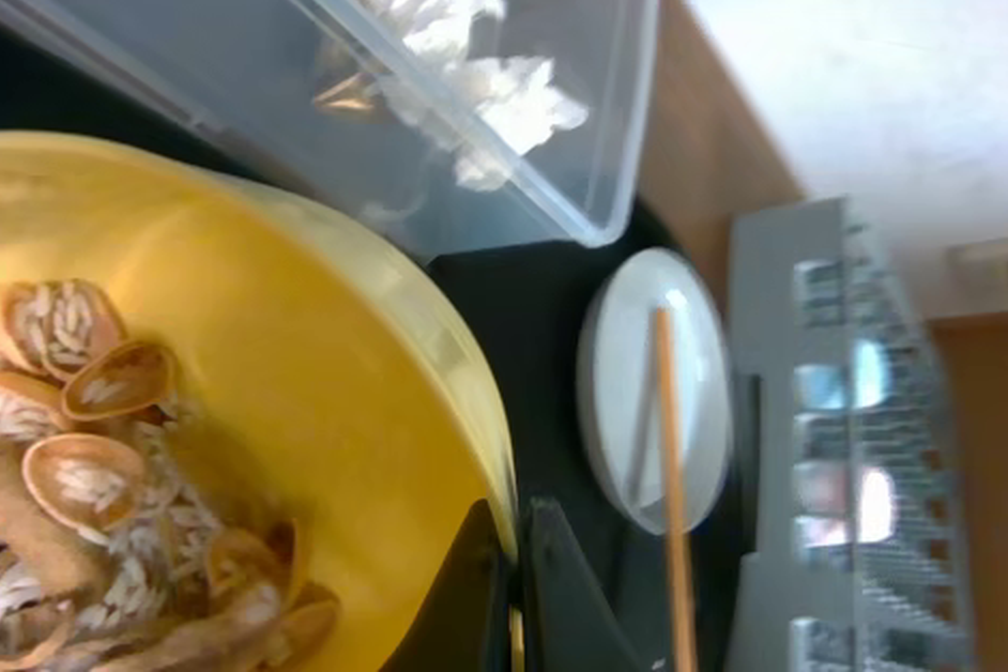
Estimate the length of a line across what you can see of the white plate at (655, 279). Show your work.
Real span ≈ 18.2 cm
Edges: (642, 254), (665, 531)
Span in pixels = √((665 - 642)² + (531 - 254)²) = 278 px
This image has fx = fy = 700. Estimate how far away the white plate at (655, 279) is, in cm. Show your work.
Distance = focal length × real span / span in pixels = 700 × 18.2 / 278 = 45.8 cm
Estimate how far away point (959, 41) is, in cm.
63.9
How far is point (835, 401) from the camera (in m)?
0.545
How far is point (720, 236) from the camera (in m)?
0.629
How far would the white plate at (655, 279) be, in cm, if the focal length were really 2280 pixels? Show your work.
Distance = focal length × real span / span in pixels = 2280 × 18.2 / 278 = 149.3 cm
